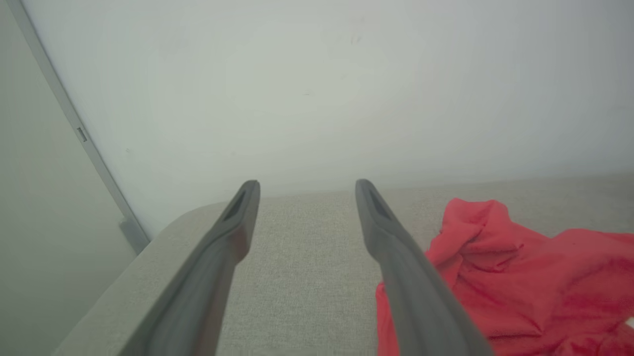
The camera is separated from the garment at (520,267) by 0.210m.
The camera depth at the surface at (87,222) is 0.615m.
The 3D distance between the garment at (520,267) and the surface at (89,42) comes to 0.858m.
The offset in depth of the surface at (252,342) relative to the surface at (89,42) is -0.298m.
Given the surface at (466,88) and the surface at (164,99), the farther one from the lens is the surface at (164,99).
